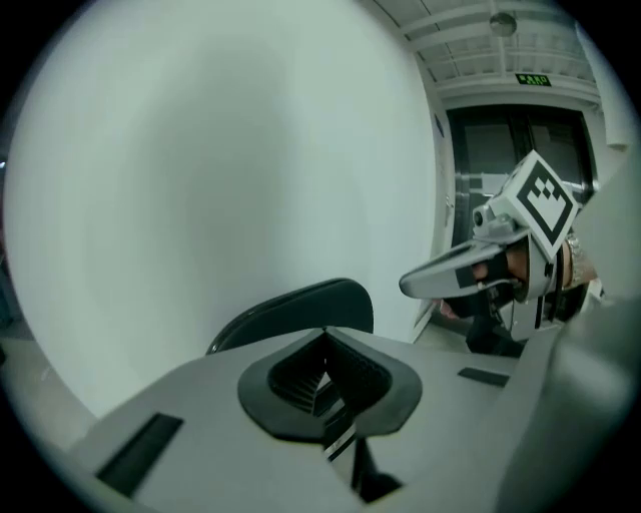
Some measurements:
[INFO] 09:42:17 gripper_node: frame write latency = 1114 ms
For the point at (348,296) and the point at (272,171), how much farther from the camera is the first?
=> 0.133 m
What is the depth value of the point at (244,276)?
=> 0.230 m
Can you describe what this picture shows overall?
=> This is a fisheye view of a white-walled indoor space, with a black gripper at the bottom centre over a pale surface. A dark, curved backrest stands just beyond the surface. On the right, a person's hand holds another device with a black-and-white marker on it, in front of dark doors and a lit green sign.
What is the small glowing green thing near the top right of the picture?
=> It looks like a lit exit sign.
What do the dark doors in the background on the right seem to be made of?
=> They seem to be made of glass panels set in dark frames.
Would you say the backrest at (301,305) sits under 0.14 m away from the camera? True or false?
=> false
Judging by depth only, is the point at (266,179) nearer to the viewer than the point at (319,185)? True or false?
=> true
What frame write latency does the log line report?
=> 1114 ms
